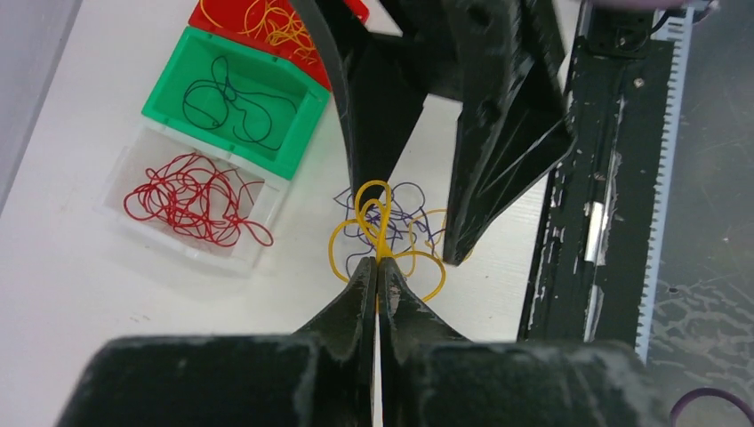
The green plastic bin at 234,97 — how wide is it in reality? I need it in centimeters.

11.9 cm.

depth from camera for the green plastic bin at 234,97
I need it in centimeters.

51.0 cm.

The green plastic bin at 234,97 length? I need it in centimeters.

18.3 cm.

